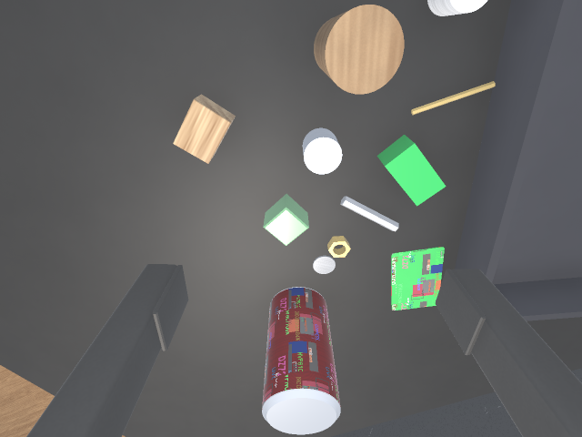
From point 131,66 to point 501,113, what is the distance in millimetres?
280

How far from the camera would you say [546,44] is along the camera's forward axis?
0.182 m

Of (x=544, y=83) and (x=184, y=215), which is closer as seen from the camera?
(x=544, y=83)

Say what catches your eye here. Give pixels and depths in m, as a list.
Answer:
- nut (341, 250): 0.309 m
- cylinder (360, 48): 0.147 m
- cap (321, 151): 0.232 m
- block (411, 169): 0.243 m

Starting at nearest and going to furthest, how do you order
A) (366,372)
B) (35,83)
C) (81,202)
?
(35,83) < (81,202) < (366,372)

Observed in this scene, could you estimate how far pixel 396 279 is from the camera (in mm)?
334

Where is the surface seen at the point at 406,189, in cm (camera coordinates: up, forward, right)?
(2.4, 25.2, 9.6)

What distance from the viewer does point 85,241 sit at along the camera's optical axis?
308 millimetres

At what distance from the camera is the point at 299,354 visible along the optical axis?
0.263 m

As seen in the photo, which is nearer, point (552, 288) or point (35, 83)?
point (35, 83)

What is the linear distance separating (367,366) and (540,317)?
212 millimetres

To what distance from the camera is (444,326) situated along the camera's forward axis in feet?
1.228

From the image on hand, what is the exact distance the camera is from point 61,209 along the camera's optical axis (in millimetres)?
289

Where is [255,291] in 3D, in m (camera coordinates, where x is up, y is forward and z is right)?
(-0.083, 0.344, -0.041)

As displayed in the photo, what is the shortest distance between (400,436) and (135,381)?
2.104 ft

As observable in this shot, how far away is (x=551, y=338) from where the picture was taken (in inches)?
15.21

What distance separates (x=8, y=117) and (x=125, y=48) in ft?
0.391

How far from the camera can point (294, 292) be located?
1.074 ft
